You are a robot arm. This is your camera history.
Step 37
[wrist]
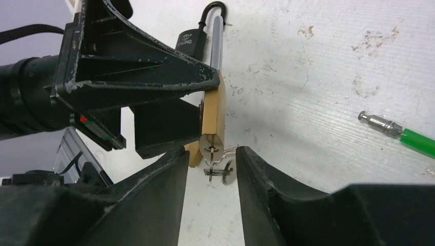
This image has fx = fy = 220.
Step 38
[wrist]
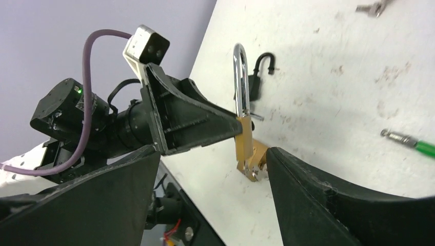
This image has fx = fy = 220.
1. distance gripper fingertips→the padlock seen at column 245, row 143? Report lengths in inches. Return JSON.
{"answer_in": 3.5}
